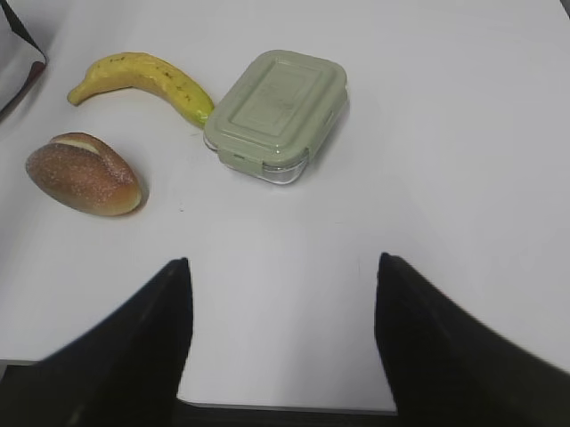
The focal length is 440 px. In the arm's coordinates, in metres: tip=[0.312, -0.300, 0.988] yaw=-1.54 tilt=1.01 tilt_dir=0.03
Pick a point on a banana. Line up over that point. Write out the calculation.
Banana: at (145, 71)
Where the gripper would land: (279, 410)
Gap right in the picture ≈ -0.144 m
Gap up in the picture ≈ 0.340 m
Picture right, in the arm's axes = (cos(yaw), sin(yaw)) = (cos(-1.54), sin(-1.54)) = (0.031, -1.000)
Picture up, in the arm's axes = (-sin(yaw), cos(yaw)) = (1.000, 0.031)
Move = gap right · picture right + gap up · picture up = -0.144 · (0.031, -1.000) + 0.340 · (1.000, 0.031) = (0.336, 0.155) m
Target = tip + move = (0.312, -0.300) + (0.336, 0.155) = (0.648, -0.145) m
Distance to move = √(0.336² + 0.155²) = 0.370 m
Lined up before the move (within 0.02 m)? 0.370 ≥ 0.02, so no
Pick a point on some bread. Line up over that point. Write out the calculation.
Bread: at (76, 168)
Where the gripper would land: (279, 410)
Gap right in the picture ≈ -0.172 m
Gap up in the picture ≈ 0.186 m
Picture right, in the arm's axes = (cos(yaw), sin(yaw)) = (cos(-1.54), sin(-1.54)) = (0.031, -1.000)
Picture up, in the arm's axes = (-sin(yaw), cos(yaw)) = (1.000, 0.031)
Move = gap right · picture right + gap up · picture up = -0.172 · (0.031, -1.000) + 0.186 · (1.000, 0.031) = (0.181, 0.178) m
Target = tip + move = (0.312, -0.300) + (0.181, 0.178) = (0.493, -0.122) m
Distance to move = √(0.181² + 0.178²) = 0.254 m
Lined up before the move (within 0.02 m)? 0.254 ≥ 0.02, so no
